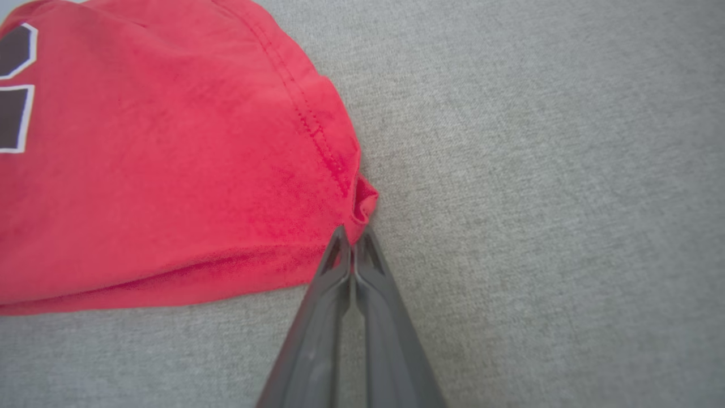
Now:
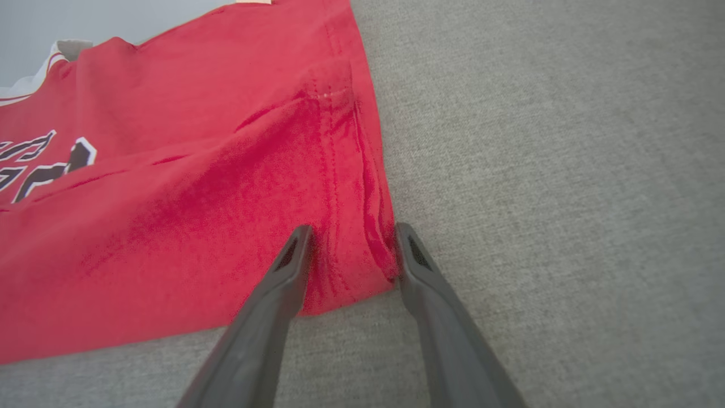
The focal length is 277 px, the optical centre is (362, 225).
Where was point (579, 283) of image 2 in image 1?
[544, 43]
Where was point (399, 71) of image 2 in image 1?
out of view
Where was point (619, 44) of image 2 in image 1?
out of view
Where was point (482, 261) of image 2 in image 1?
[478, 40]
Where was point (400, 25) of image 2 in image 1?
out of view
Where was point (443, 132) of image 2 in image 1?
out of view
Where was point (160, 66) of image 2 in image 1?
out of view
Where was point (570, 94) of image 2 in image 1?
out of view
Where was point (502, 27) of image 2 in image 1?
out of view
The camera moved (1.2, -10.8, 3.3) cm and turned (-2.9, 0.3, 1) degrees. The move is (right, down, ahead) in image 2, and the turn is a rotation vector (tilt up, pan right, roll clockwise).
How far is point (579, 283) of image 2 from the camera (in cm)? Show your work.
In image 1: (544, 43)
Lens distortion: small
Without the rotation = (544, 43) rotated by (2.9, -0.3, -1) degrees = (545, 20)
Disparity in y = 20 - 283 = -263 px
Pixels from centre = 20 - 225 = -205 px
Depth = (focal length * move down - pixels from centre * move ahead) / disparity = (277 * (-10.8) - (-205) * 3.3) / (-263) = (-2991.6 - (-676.5)) / (-263) = -2315.1 / (-263) = 8.8 cm
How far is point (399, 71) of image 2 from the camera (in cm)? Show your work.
In image 1: out of view, so can't triangulate
Depth ~ 14.0 cm
